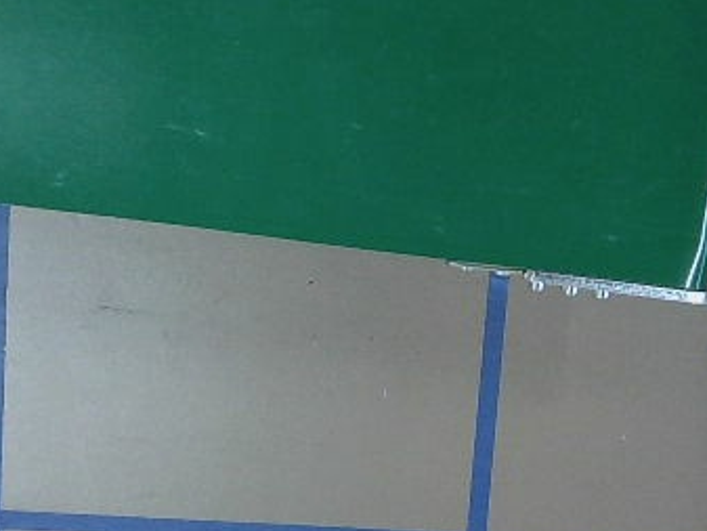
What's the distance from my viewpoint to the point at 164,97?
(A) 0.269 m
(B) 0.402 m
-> (B)
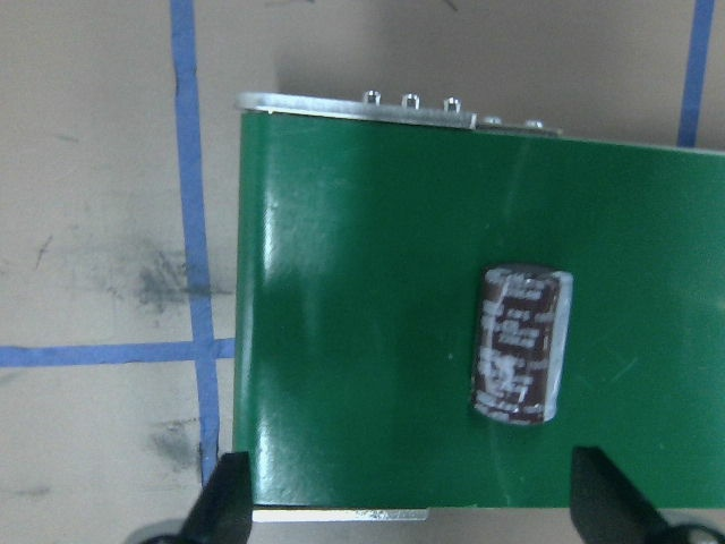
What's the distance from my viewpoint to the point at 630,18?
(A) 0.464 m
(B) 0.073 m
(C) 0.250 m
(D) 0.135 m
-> (C)
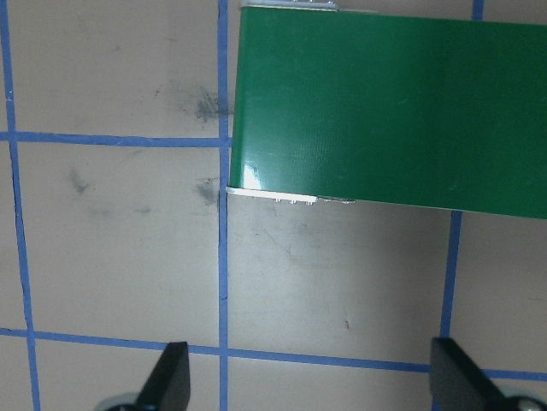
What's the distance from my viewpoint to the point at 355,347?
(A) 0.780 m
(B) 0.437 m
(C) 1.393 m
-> (B)
